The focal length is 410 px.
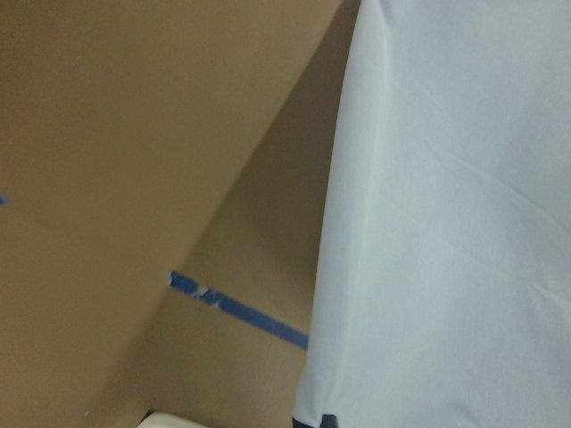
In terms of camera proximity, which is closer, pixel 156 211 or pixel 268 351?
pixel 156 211

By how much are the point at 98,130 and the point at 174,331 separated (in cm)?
12.8

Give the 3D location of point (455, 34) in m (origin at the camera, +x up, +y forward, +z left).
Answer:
(0.117, 0.266, -0.109)

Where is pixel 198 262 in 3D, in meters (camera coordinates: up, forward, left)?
(-0.028, 0.256, 0.054)

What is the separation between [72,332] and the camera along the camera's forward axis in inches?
9.74

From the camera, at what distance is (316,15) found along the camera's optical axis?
0.251 m

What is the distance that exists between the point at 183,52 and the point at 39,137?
9.4cm

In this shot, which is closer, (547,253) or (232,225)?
(232,225)

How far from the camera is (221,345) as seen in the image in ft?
0.866

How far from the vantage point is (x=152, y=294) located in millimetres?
253

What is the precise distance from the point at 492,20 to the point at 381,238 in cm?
16.0

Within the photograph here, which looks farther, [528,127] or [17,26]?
[528,127]

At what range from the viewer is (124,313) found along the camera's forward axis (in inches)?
9.90

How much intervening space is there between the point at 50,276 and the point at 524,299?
31.5 cm

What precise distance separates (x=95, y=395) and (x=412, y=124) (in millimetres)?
261

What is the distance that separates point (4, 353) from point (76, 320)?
44 millimetres

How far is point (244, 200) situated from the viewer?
25.6cm

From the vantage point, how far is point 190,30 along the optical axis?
240mm

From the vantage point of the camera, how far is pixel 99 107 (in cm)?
23.6

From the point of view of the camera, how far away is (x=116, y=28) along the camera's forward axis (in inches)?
9.17

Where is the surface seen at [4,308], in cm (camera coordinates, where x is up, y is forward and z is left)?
(-5.3, 23.9, 16.3)
